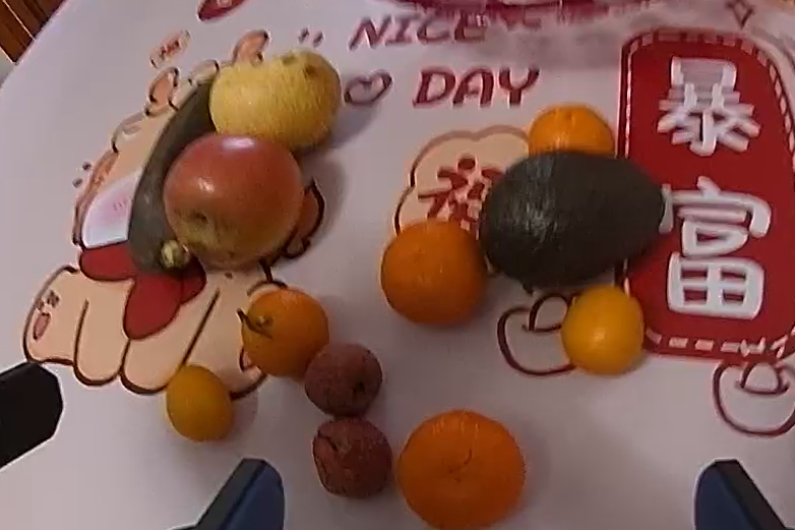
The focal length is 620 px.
Always grabbing the rightmost remaining item in view, which of the bright orange at (462, 468) or the yellow pear gets picked second?
Answer: the yellow pear
If I tell someone standing where the camera is to look left of the yellow pear to find the dark avocado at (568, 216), is that correct advice?
Answer: no
After mirroring the image horizontally, which of the two has the larger x coordinate, the dark avocado or the red apple?
Answer: the red apple
After rotating the photo 90 degrees counterclockwise, is the red apple lower or higher than the bright orange at (462, 468)?
Answer: lower
